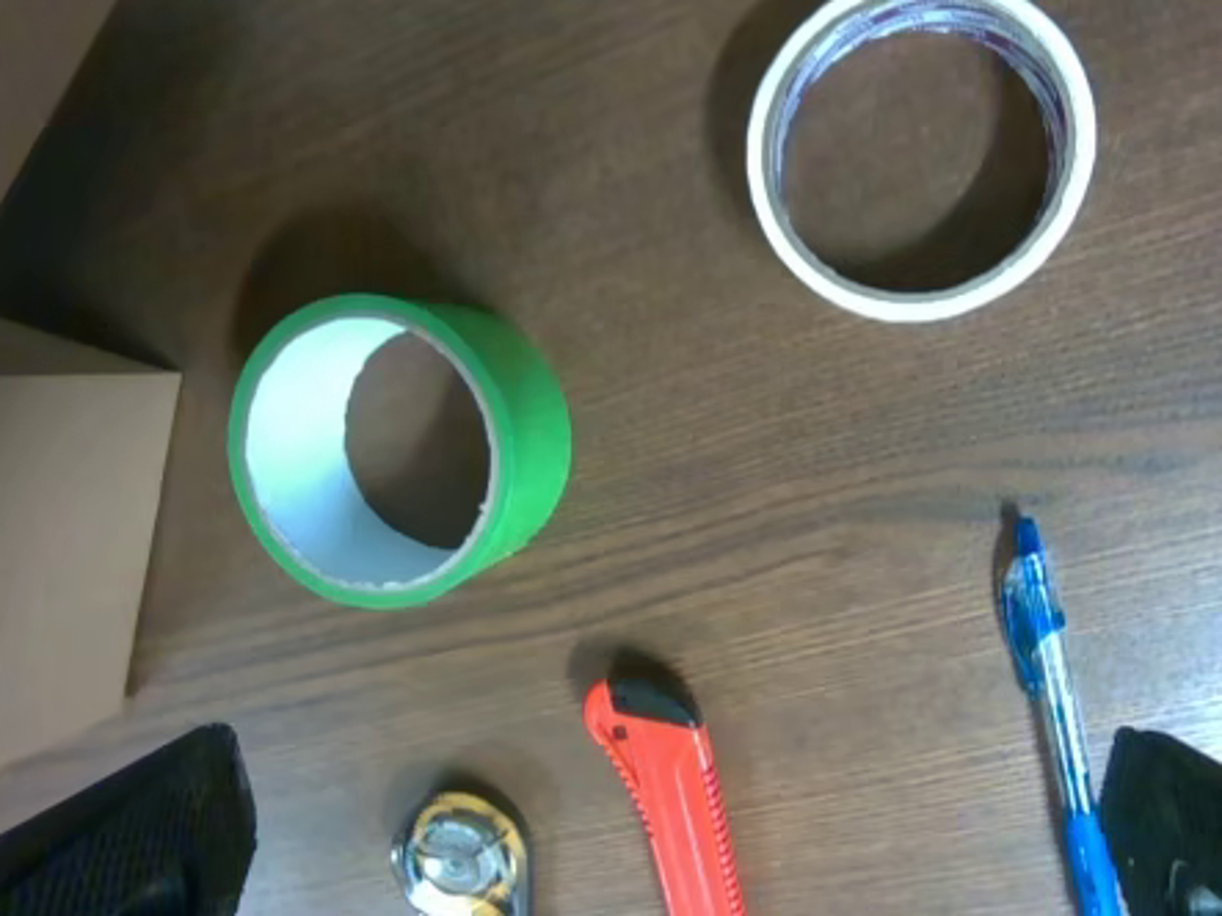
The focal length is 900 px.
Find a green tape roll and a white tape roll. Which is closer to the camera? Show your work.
Green tape roll: pixel (346, 555), depth ≈ 27.4 cm
White tape roll: pixel (953, 4), depth ≈ 23.7 cm
Comparison: 23.7 < 27.4
Closer: white tape roll
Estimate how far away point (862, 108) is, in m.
0.26
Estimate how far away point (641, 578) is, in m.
0.29
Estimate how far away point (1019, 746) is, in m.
0.27
